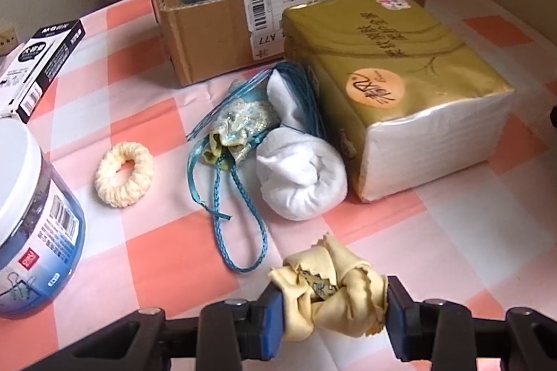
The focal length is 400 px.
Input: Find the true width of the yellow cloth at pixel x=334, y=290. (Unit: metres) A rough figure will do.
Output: The yellow cloth at pixel x=334, y=290: about 0.04 m.
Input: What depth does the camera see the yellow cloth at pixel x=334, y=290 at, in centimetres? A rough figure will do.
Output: Maybe 13 cm.
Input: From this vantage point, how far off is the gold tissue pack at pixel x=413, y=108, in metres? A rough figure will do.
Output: Roughly 0.19 m from the viewpoint.
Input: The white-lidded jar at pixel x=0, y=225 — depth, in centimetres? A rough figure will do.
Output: The camera is 13 cm from the white-lidded jar at pixel x=0, y=225.
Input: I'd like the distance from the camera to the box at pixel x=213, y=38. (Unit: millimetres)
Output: It's roughly 262 mm from the lens.
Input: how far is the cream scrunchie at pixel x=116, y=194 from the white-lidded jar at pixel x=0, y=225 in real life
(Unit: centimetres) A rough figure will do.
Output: ~8 cm
